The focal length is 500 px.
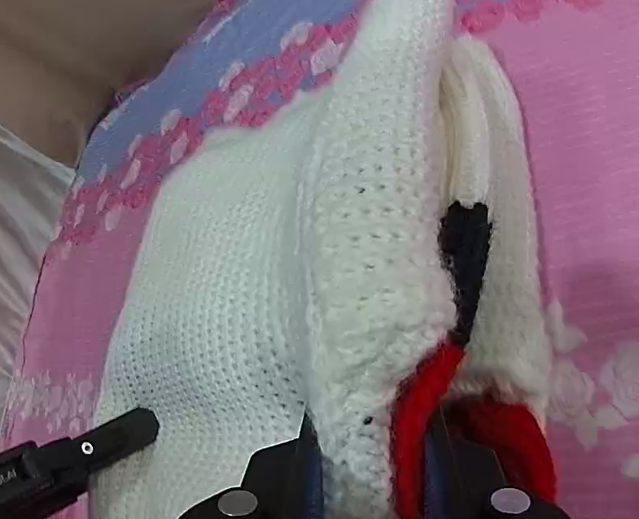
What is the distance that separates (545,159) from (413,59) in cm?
9.6

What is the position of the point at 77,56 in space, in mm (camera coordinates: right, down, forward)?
(-397, -328, 701)

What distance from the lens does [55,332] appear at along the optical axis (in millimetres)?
555

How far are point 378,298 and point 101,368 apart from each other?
38.8cm

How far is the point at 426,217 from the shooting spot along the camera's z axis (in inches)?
4.69

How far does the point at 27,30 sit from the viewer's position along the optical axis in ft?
2.046

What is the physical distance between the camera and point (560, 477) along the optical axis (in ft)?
0.499

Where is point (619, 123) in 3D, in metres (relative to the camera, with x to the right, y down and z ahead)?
(0.129, -0.061, 0.185)

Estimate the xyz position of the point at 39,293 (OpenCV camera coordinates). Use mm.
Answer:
(-428, 46, 681)

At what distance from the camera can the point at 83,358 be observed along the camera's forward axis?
1.517 ft

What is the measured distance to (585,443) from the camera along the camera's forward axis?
5.92 inches

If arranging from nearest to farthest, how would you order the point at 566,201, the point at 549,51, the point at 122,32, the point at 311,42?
the point at 566,201 < the point at 549,51 < the point at 311,42 < the point at 122,32

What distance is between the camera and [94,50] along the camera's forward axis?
700 mm

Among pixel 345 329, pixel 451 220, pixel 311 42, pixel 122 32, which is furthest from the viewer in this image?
pixel 122 32

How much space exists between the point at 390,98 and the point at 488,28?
17.3 centimetres

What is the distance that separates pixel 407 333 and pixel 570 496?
0.104 meters

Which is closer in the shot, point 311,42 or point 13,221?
point 311,42

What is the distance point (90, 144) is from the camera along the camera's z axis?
765mm

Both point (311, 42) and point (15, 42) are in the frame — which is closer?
point (311, 42)

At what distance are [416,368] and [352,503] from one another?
33 mm

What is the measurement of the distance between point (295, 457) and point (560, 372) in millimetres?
118

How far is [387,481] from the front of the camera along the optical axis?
0.100 m

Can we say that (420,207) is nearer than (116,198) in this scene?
Yes
